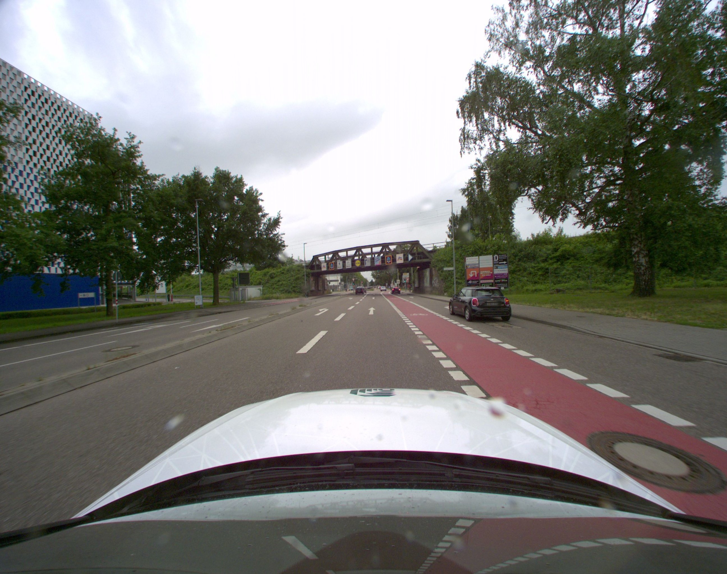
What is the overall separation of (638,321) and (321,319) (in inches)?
451

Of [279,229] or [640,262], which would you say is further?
[279,229]

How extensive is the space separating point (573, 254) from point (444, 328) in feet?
85.0

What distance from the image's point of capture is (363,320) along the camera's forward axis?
12.0m

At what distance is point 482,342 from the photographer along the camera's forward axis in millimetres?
7051

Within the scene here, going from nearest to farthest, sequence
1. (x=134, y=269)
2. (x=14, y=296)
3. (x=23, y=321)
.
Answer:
(x=23, y=321)
(x=134, y=269)
(x=14, y=296)

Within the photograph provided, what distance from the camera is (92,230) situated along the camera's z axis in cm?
2090

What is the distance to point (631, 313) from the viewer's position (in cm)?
995

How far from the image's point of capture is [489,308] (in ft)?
31.4

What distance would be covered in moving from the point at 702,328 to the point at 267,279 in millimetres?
59335

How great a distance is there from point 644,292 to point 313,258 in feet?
166

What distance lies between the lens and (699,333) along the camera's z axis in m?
6.70

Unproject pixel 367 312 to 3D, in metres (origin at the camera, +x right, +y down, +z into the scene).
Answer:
(-0.09, 1.56, 15.79)

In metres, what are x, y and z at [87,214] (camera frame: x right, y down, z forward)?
(-20.46, -5.08, 19.84)

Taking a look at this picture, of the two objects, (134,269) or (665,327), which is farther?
(134,269)

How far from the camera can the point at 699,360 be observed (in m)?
5.10

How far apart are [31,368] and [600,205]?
75.3ft

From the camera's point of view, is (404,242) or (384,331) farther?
(404,242)

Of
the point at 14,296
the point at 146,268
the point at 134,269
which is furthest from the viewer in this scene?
the point at 14,296

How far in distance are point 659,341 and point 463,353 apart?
4.80 metres

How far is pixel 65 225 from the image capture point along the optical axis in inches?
721

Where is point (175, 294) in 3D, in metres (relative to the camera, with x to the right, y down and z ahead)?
(-52.07, 2.42, 73.45)

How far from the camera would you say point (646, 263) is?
1393 centimetres
